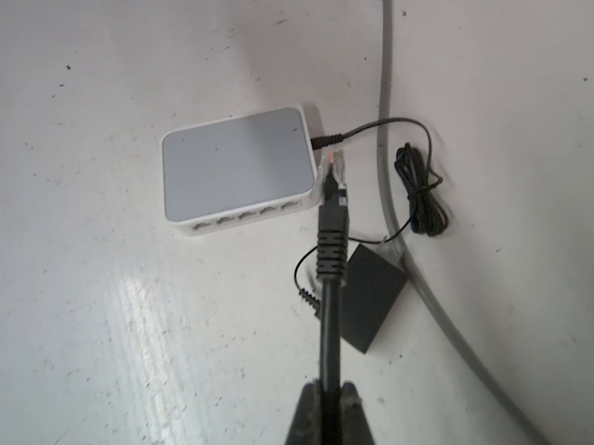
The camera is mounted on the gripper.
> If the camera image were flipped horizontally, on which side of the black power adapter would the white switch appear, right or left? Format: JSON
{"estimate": "right"}
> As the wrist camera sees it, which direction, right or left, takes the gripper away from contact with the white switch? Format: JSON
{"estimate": "right"}
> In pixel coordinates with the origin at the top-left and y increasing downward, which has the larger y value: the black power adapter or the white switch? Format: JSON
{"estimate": "the black power adapter"}
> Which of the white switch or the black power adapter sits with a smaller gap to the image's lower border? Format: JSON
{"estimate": "the black power adapter"}
